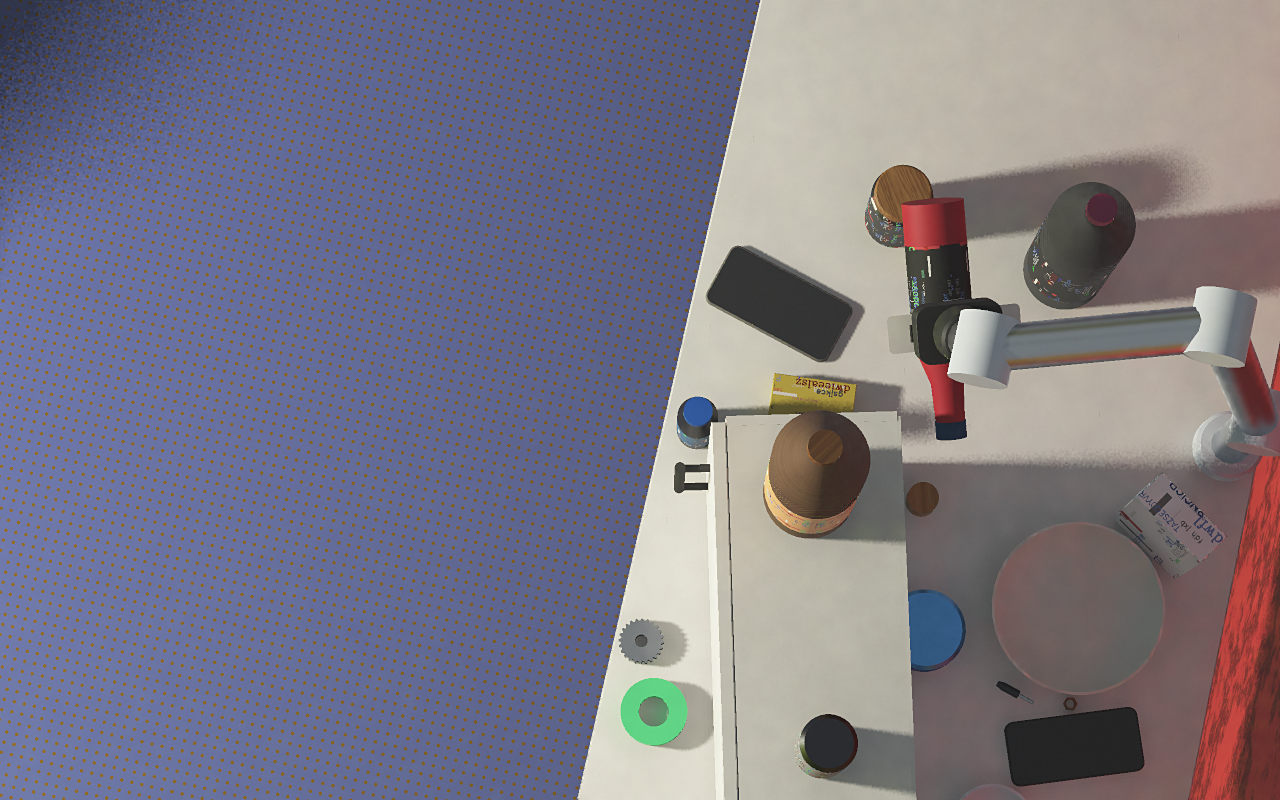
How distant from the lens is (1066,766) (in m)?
3.437

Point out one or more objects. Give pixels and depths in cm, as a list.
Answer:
- bowl [1078,608]: 346.7 cm
- box [1169,526]: 331.3 cm

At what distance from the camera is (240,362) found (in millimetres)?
4424

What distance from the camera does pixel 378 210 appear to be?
4.456m

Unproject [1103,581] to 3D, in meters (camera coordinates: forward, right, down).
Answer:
(3.471, 0.491, 0.192)

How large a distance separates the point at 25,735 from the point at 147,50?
37.28 inches

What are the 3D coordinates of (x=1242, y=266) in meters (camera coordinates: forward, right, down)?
(3.528, 0.649, -0.144)

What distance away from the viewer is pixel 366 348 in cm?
442.6

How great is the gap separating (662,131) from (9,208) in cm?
89.6

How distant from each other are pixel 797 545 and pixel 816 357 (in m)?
0.429

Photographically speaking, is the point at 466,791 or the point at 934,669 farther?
the point at 466,791

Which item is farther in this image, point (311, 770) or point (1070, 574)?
point (311, 770)

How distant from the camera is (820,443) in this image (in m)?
2.823

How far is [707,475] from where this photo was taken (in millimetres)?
3400

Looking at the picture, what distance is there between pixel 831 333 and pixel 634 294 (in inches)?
37.48

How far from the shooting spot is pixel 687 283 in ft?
14.560

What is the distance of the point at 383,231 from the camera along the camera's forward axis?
4451mm

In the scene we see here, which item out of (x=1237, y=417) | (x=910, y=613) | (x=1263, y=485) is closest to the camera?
(x=1237, y=417)
